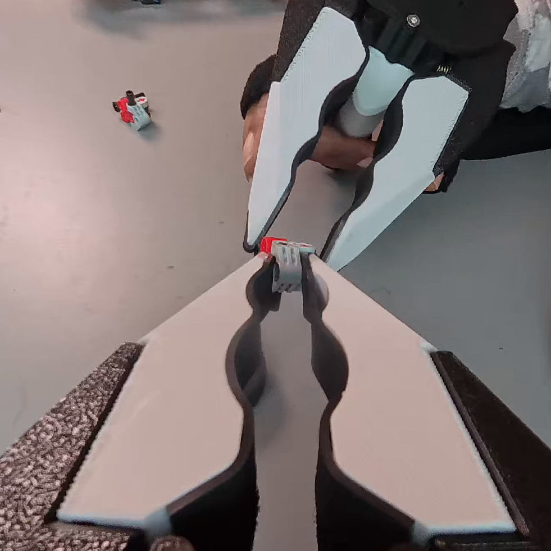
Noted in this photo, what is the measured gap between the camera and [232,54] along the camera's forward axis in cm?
40.0

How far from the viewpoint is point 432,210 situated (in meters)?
0.29

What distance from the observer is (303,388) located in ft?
0.69

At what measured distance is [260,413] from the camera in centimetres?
20.0

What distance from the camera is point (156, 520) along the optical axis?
6.2 cm

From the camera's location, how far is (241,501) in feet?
0.23

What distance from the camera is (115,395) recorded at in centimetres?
8.3
